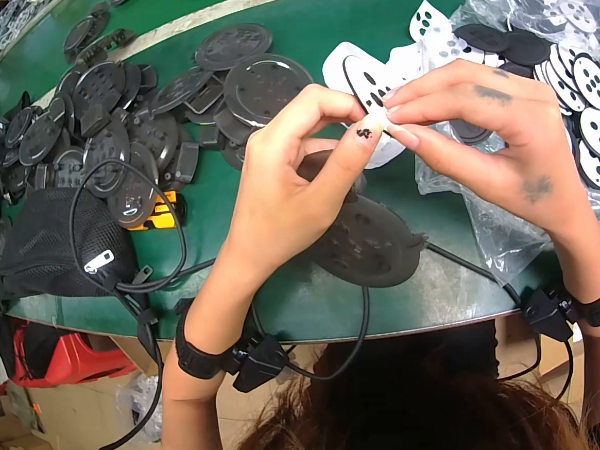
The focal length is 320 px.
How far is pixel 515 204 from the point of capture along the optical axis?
13.4 centimetres

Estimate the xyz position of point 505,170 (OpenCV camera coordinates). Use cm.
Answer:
(9.9, -2.6, 12.8)

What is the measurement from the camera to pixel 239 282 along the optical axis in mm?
190

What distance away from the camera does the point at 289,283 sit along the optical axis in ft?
0.966

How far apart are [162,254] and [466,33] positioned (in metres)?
0.417

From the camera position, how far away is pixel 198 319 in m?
0.221

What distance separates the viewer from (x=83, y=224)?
289mm

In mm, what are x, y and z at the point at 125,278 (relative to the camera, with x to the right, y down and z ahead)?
(-188, 59, 301)

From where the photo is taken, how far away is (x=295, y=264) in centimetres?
29.3

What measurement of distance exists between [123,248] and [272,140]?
0.244m

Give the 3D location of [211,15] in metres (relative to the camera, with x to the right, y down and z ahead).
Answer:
(-0.125, -0.282, 0.351)

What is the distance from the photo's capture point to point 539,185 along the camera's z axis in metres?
0.120

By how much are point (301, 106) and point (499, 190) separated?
10.7 centimetres

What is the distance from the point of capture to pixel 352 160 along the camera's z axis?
0.509ft

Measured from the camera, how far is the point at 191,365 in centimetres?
23.5

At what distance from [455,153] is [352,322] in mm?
181

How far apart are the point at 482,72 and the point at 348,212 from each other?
109 millimetres
